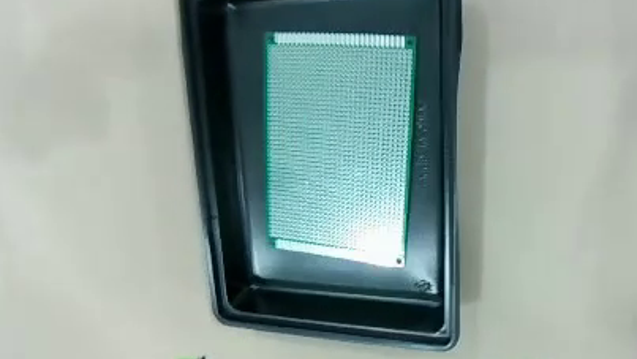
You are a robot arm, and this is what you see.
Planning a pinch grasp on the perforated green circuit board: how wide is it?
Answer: roughly 7.8 centimeters
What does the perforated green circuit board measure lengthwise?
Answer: roughly 12.0 centimeters
